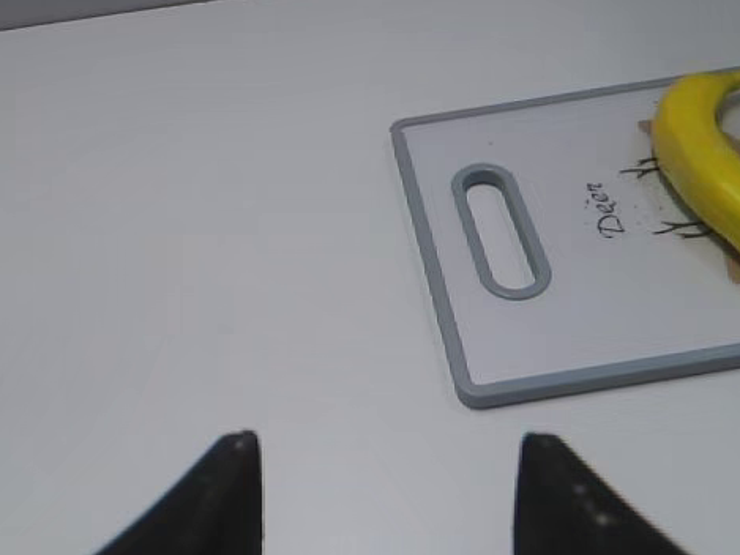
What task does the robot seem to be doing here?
Possibly picking up or placing a banana
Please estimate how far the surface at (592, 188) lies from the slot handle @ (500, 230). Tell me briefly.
Taking depth into account, the surface at (592, 188) and the slot handle @ (500, 230) are 6 cm apart.
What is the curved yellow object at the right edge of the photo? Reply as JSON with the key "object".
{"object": "banana"}
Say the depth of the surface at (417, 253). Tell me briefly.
The surface at (417, 253) is at a depth of 46 cm.
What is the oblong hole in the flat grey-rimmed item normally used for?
Holding or carrying it
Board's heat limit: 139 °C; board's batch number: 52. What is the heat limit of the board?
139 °C
